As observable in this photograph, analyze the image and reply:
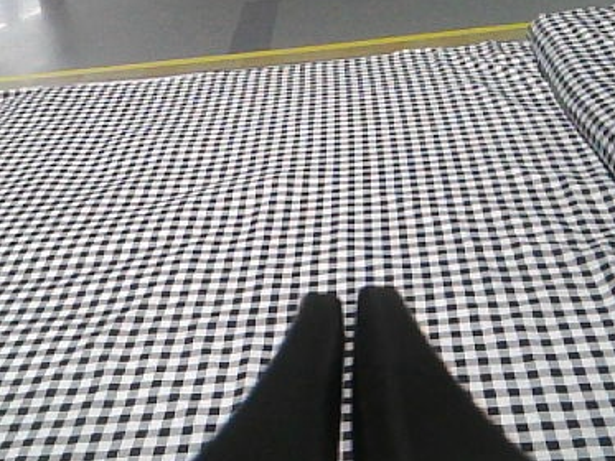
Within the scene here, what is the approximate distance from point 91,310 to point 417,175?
1.415 feet

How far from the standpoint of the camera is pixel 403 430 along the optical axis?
0.269 ft

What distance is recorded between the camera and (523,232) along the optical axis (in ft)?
2.964

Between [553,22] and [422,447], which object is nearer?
[422,447]

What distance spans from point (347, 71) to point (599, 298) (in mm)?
732

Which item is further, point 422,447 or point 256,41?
point 256,41

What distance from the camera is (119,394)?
77.0cm

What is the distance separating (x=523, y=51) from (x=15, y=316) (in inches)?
35.68

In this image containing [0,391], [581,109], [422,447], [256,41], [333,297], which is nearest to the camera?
[422,447]

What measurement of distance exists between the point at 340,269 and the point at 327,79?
56.6cm

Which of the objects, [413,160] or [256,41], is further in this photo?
[256,41]

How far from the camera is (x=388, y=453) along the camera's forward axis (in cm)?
8.0

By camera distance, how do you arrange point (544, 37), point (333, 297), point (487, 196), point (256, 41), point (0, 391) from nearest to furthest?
1. point (333, 297)
2. point (0, 391)
3. point (487, 196)
4. point (544, 37)
5. point (256, 41)

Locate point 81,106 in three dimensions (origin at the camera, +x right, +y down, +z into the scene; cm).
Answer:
(-38.6, -21.4, 141.0)

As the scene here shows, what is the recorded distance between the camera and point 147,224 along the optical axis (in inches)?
40.47

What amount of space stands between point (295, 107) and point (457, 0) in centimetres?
206.5

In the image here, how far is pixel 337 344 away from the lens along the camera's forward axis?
0.100 m

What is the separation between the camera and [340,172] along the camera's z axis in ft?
3.563

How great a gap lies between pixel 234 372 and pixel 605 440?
0.325 m

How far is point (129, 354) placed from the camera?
81.5 cm

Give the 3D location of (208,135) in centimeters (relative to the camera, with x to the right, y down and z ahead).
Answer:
(-14.9, -14.3, 123.7)

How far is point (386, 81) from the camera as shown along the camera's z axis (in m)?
1.337

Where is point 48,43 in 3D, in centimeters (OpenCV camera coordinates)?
(-107.7, -78.2, 341.3)
